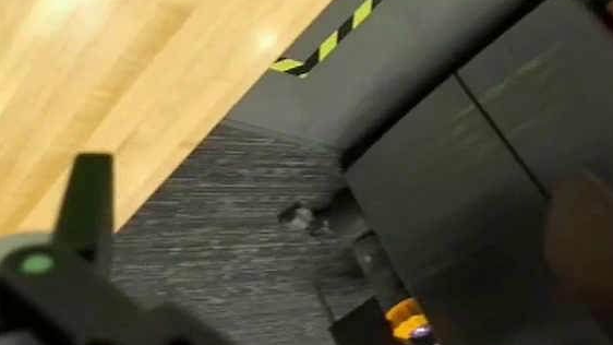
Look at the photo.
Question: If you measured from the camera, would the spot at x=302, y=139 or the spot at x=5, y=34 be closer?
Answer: the spot at x=5, y=34

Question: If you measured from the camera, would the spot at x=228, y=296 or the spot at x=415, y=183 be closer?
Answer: the spot at x=415, y=183

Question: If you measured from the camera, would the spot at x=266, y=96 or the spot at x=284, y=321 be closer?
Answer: the spot at x=266, y=96

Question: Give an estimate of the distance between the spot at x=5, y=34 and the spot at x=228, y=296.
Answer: 3.10 m

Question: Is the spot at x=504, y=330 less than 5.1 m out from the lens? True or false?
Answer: true

